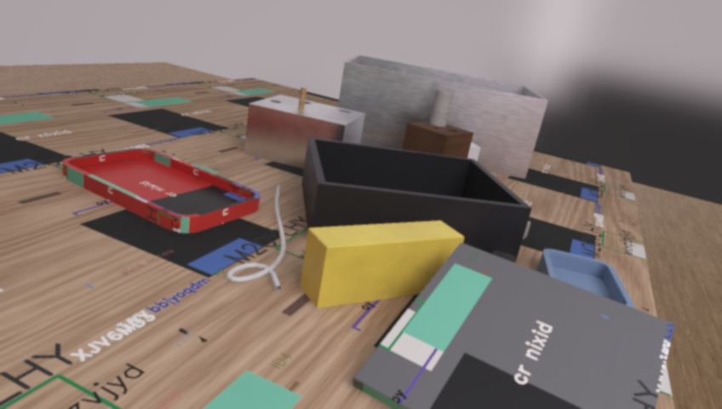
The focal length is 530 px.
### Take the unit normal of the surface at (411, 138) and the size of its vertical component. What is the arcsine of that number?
0°

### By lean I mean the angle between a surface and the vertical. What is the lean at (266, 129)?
0°

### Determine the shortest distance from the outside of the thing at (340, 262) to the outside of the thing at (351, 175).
3.8cm

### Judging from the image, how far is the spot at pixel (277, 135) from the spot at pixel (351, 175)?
11.9cm

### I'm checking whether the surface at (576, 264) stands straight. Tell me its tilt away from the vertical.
0°

